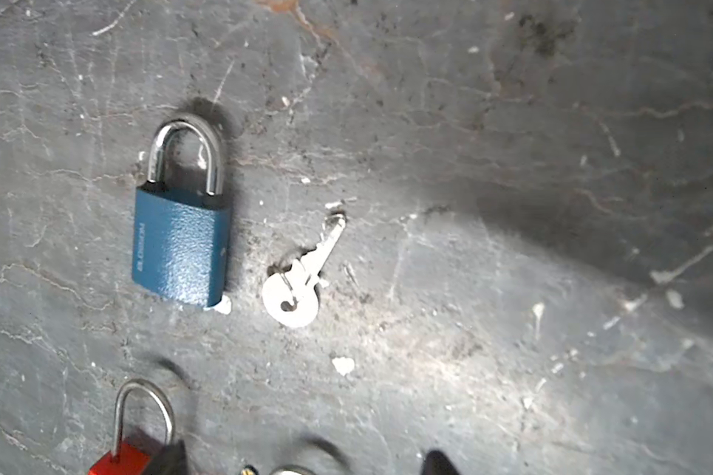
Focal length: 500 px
To be horizontally centred in the wrist-camera photo, does the blue metal padlock need to move right or left?
=> right
Hey, if I nudge the gripper 5 centimeters forward, are the fingertips going to end up past the blue metal padlock?
=> no
